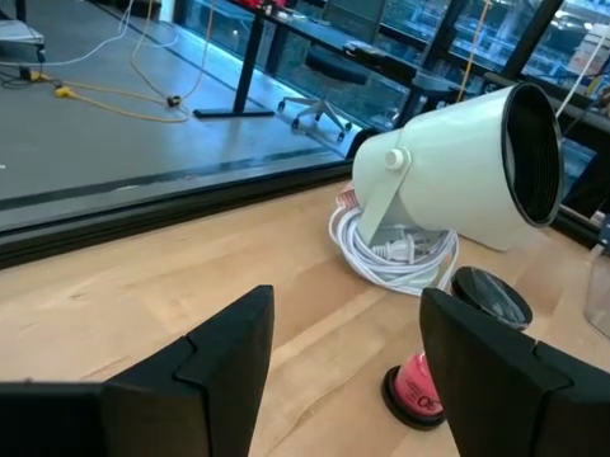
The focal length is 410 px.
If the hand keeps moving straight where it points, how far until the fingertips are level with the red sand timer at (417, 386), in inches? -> 4.5
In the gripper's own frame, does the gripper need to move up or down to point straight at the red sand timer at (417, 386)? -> down
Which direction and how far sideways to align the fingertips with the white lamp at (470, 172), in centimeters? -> right by 10.6
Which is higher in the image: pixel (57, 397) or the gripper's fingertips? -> the gripper's fingertips
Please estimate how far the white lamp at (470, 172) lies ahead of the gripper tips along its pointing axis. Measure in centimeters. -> 19.6
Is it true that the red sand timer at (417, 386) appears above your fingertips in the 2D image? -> no
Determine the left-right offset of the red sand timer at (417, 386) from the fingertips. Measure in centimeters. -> right by 5.9
